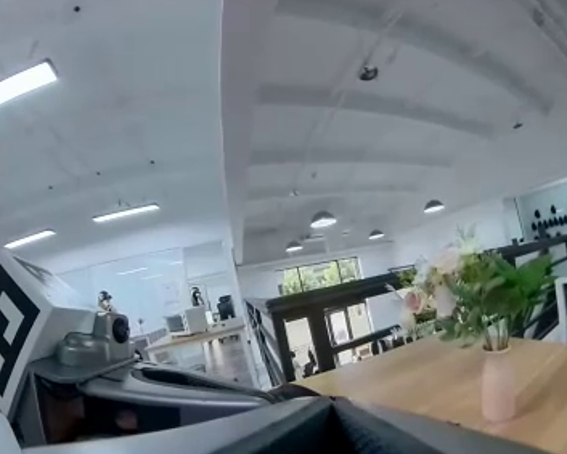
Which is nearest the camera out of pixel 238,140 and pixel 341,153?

pixel 238,140

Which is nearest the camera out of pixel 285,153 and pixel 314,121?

pixel 314,121

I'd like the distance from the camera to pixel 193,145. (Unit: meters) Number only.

4.19

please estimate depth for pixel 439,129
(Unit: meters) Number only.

4.22

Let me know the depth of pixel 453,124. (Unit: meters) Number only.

4.04

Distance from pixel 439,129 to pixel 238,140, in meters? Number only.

4.36

